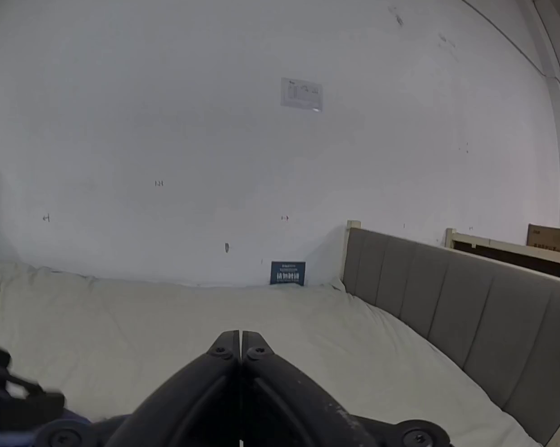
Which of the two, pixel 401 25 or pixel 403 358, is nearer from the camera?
pixel 403 358

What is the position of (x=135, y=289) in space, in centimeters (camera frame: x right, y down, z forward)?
(-59.3, 28.0, 92.1)

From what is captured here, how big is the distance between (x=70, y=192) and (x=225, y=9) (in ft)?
4.250

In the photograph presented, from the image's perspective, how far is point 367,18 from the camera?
1273mm

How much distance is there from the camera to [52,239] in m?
0.959

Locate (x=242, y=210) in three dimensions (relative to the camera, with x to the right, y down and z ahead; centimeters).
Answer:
(-17.8, -6.1, 119.6)

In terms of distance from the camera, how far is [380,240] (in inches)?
37.90

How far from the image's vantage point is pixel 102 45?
91.8 centimetres

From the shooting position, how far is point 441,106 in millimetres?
1454

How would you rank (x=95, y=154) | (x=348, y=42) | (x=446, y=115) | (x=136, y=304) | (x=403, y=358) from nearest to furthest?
(x=403, y=358) → (x=136, y=304) → (x=95, y=154) → (x=348, y=42) → (x=446, y=115)

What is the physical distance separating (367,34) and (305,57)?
20.61 inches

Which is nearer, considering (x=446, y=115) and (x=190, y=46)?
(x=190, y=46)

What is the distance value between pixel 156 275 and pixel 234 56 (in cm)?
117.3

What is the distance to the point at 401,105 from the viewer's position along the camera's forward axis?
1371 mm

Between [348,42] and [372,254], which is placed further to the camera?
[348,42]

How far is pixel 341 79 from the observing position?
4.143 ft

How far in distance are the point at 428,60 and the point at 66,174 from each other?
2.387m

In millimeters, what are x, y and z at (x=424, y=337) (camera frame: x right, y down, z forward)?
(435, 329, 637)

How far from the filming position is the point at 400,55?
1349mm

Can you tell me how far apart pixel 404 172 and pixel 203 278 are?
127.2cm

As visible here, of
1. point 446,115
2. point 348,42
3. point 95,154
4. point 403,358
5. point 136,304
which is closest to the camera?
point 403,358

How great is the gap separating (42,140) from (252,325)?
54.74 inches

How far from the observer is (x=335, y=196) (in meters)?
1.307
